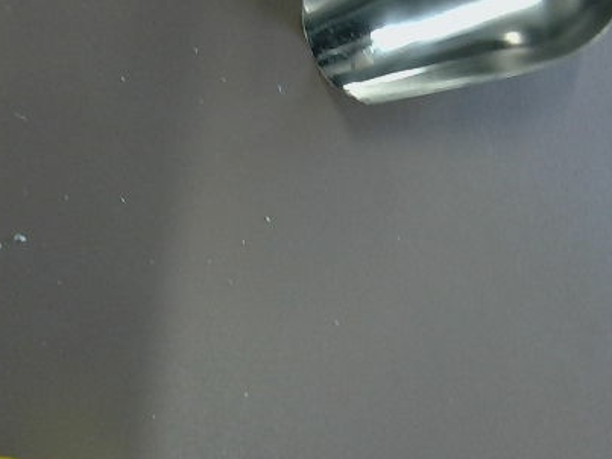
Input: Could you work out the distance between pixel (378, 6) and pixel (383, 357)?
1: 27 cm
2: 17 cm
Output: 2
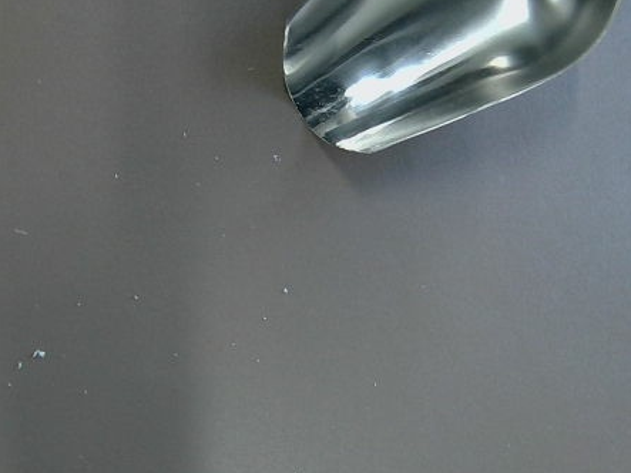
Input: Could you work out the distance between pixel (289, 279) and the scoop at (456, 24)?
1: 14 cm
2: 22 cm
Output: 1
